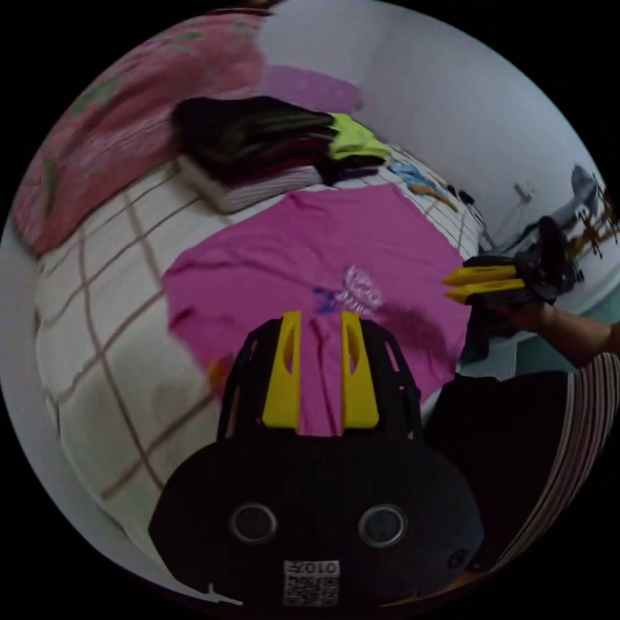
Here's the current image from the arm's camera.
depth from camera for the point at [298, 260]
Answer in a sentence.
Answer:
The depth at the point at [298, 260] is 32.8 cm.
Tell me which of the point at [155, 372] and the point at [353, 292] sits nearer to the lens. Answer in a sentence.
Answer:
Between the point at [155, 372] and the point at [353, 292], the one closer to the camera is the point at [155, 372].
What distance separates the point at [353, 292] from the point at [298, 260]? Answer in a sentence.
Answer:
The 3D distance between the point at [353, 292] and the point at [298, 260] comes to 12.1 cm.
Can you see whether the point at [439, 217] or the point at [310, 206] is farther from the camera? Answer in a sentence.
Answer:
Checking the point at [439, 217] against the point at [310, 206], the farther from the camera turns out to be the point at [439, 217].
